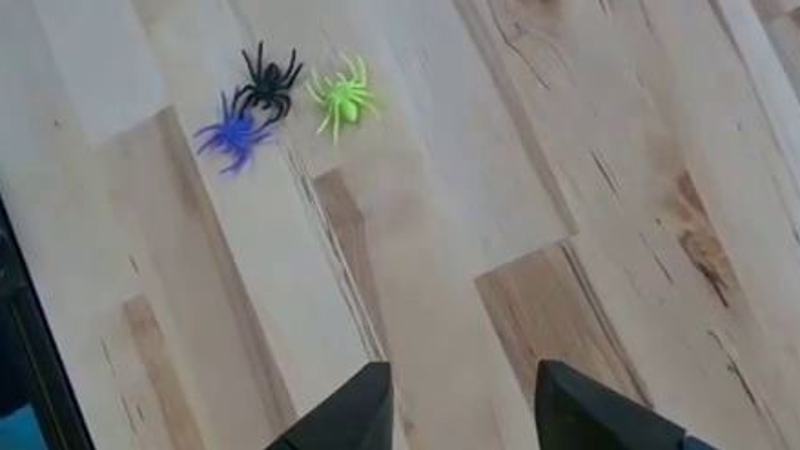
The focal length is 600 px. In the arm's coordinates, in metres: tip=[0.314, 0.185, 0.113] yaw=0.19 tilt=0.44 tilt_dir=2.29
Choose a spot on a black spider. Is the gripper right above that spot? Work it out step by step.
Black spider: pixel (272, 81)
Going straight down, the gripper lands at: (516, 337)
Offset right in the image ≈ -0.099 m
Offset up in the image ≈ 0.105 m
Image right, in the arm's axes = (cos(yaw), sin(yaw)) = (cos(0.19), sin(0.19)) = (0.982, 0.189)
Image up, in the arm's axes = (-sin(yaw), cos(yaw)) = (-0.189, 0.982)
Move = offset right × image right + offset up × image up = -0.099 × (0.982, 0.189) + 0.105 × (-0.189, 0.982) = (-0.117, 0.084) m
Goal = tip + move = (0.314, 0.185) + (-0.117, 0.084) = (0.197, 0.269) m
Distance to move = √((-0.117)² + 0.084²) = 0.144 m
Lined up (within 0.02 m)? 0.144 ≥ 0.02, so no
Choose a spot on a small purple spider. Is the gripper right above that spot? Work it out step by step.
Small purple spider: pixel (235, 135)
Going straight down, the gripper lands at: (516, 337)
Offset right in the image ≈ -0.115 m
Offset up in the image ≈ 0.083 m
Image right, in the arm's axes = (cos(yaw), sin(yaw)) = (cos(0.19), sin(0.19)) = (0.982, 0.189)
Image up, in the arm's axes = (-sin(yaw), cos(yaw)) = (-0.189, 0.982)
Move = offset right × image right + offset up × image up = -0.115 × (0.982, 0.189) + 0.083 × (-0.189, 0.982) = (-0.129, 0.060) m
Goal = tip + move = (0.314, 0.185) + (-0.129, 0.060) = (0.185, 0.245) m
Distance to move = √((-0.129)² + 0.060²) = 0.142 m
Lined up (within 0.02 m)? 0.142 ≥ 0.02, so no
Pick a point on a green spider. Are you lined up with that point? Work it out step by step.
Green spider: pixel (341, 95)
Going straight down, the gripper lands at: (516, 337)
Offset right in the image ≈ -0.069 m
Offset up in the image ≈ 0.097 m
Image right, in the arm's axes = (cos(yaw), sin(yaw)) = (cos(0.19), sin(0.19)) = (0.982, 0.189)
Image up, in the arm's axes = (-sin(yaw), cos(yaw)) = (-0.189, 0.982)
Move = offset right × image right + offset up × image up = -0.069 × (0.982, 0.189) + 0.097 × (-0.189, 0.982) = (-0.086, 0.082) m
Goal = tip + move = (0.314, 0.185) + (-0.086, 0.082) = (0.228, 0.267) m
Distance to move = √((-0.086)² + 0.082²) = 0.119 m
Lined up (within 0.02 m)? 0.119 ≥ 0.02, so no
